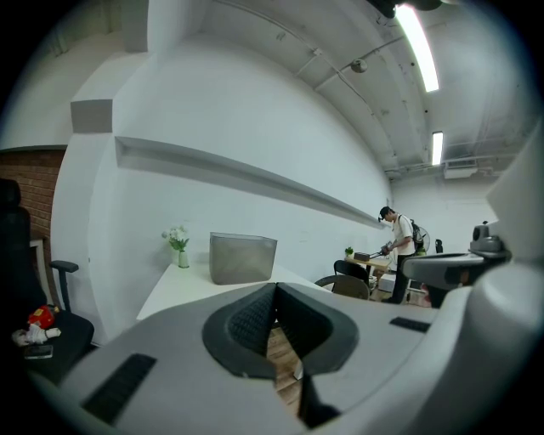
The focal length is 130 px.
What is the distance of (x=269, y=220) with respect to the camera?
1.09 meters

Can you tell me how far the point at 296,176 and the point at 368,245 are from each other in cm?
247.0

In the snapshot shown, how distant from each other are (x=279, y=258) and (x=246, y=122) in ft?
3.83

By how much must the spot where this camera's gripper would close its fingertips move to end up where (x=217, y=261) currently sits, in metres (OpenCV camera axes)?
(-0.272, 0.155, 0.450)

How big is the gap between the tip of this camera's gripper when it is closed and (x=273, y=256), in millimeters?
617

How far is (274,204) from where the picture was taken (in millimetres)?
1126

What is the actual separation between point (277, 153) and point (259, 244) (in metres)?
0.74

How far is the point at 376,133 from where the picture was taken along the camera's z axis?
6.121 feet

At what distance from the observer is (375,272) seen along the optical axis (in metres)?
2.42

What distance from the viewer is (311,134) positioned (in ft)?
3.99

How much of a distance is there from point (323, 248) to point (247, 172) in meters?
1.22

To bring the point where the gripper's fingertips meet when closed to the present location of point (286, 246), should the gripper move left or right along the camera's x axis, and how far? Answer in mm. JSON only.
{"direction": "right", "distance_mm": 122}

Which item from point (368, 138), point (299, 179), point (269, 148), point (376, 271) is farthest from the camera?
point (376, 271)

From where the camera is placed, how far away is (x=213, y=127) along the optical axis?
0.70 metres

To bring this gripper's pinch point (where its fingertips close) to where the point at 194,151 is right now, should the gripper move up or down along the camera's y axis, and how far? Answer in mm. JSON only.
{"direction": "up", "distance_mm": 466}

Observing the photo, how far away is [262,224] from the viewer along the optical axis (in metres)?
1.06

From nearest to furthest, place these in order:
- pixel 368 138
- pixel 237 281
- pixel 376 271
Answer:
pixel 237 281 → pixel 368 138 → pixel 376 271

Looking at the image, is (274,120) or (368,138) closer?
(274,120)

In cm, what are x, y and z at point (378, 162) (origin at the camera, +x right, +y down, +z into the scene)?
(281.7, -146.5, 269.9)

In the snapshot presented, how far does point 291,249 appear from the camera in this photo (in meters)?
1.22

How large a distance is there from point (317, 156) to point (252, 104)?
80.8cm

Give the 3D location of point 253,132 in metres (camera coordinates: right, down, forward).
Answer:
(-0.147, -0.646, 0.858)

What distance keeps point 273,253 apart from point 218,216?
48.2cm

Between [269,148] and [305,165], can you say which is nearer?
[269,148]

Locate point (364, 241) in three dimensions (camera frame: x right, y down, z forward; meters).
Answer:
(1.806, 0.484, 2.210)

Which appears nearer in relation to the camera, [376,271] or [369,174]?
[369,174]

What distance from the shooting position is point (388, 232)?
3.60 meters
